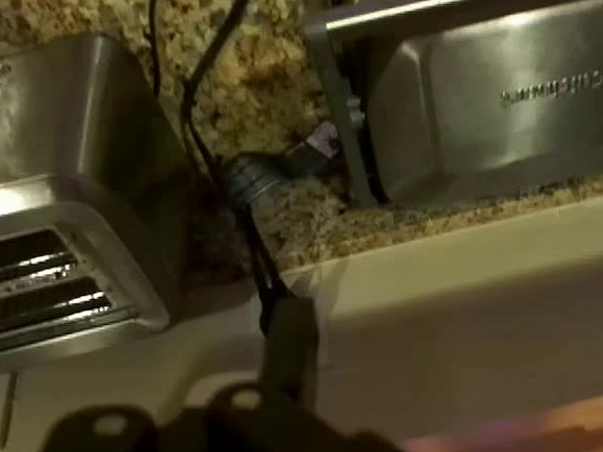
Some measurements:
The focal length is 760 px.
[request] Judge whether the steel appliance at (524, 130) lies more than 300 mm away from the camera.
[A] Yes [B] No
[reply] A
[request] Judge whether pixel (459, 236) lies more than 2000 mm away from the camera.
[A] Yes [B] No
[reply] B
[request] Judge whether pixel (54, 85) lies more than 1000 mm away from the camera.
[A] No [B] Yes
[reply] A
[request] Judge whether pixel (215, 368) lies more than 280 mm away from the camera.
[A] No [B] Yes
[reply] B
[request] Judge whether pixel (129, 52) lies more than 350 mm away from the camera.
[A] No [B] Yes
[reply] B
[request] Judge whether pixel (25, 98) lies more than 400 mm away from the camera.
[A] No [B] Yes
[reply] B
